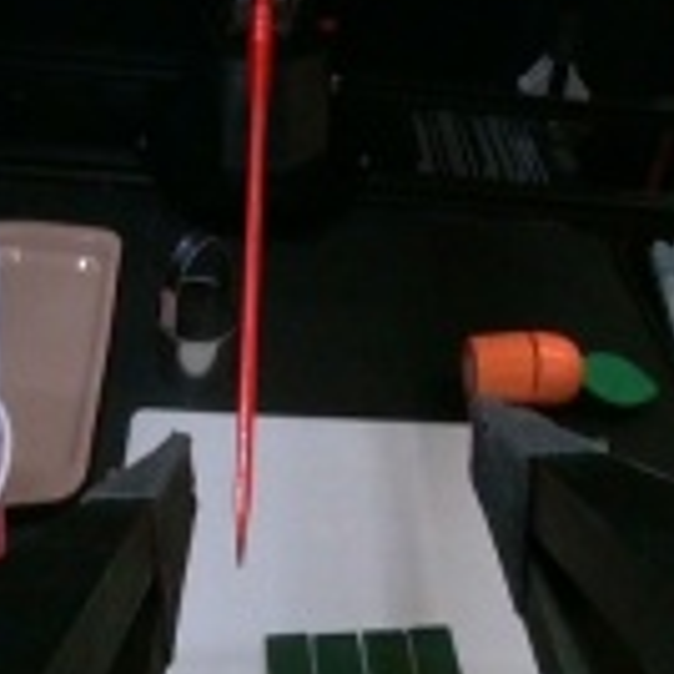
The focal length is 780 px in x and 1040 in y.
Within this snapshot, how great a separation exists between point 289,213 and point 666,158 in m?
0.426

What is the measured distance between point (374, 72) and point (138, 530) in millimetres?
786

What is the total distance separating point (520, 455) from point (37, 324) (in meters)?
0.507

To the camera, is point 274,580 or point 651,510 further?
point 274,580

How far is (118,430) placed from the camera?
0.506 meters

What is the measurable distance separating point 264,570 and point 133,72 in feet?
1.634

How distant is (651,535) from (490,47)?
0.824 meters

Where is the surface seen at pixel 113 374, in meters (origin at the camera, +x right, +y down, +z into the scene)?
(-0.156, 0.020, 0.537)

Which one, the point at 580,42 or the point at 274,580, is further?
the point at 580,42

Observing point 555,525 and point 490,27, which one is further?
point 490,27

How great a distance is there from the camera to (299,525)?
0.469 meters

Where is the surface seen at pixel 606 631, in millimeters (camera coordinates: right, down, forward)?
(40, 33, 117)

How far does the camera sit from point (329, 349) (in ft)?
1.923

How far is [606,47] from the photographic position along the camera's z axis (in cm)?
83.8

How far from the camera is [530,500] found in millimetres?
123

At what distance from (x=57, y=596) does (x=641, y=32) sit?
2.804ft

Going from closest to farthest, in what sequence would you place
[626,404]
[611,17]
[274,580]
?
[274,580] → [626,404] → [611,17]

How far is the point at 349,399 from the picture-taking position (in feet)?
1.817

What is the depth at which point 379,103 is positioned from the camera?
841mm

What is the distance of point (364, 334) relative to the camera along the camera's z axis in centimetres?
60.3

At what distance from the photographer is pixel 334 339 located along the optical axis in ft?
1.948

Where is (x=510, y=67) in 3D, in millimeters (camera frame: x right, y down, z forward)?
(195, -227, 876)

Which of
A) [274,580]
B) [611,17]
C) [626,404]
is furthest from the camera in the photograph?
[611,17]
